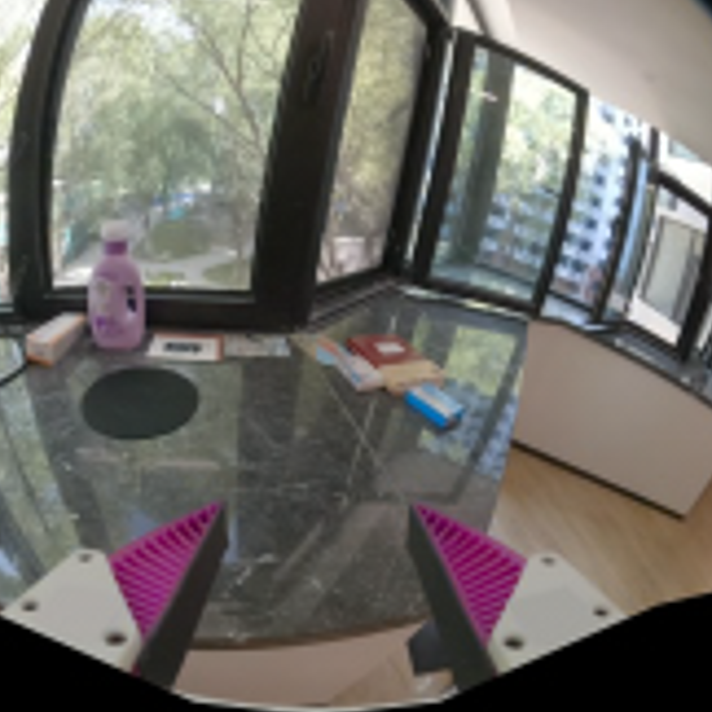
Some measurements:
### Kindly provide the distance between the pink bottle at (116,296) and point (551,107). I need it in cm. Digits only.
175.6

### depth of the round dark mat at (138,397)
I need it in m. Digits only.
0.595

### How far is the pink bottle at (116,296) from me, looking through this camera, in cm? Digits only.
65.9

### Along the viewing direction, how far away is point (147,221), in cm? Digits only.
75.8

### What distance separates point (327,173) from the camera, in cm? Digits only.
79.0

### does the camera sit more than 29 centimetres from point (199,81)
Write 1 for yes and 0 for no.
1

